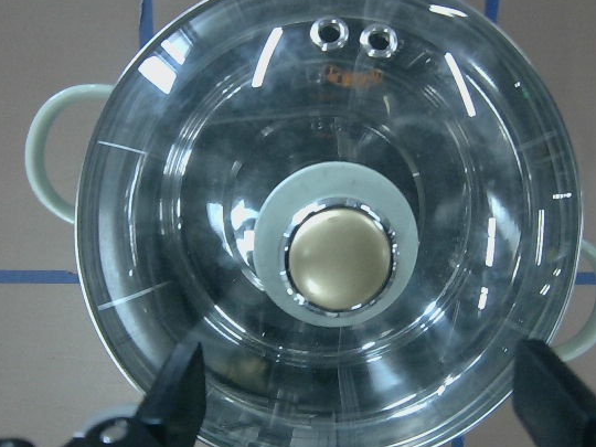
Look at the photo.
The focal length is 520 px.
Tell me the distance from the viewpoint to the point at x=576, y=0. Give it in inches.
It's roughly 14.0 in from the lens.

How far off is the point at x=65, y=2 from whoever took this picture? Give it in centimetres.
About 36.3 cm from the camera.

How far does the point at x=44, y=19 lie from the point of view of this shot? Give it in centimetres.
Its depth is about 36.4 cm.

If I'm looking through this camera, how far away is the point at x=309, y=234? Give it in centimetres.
It's 18.7 cm away.

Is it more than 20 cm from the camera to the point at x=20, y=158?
yes

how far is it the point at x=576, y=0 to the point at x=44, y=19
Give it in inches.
My estimate is 14.6 in.

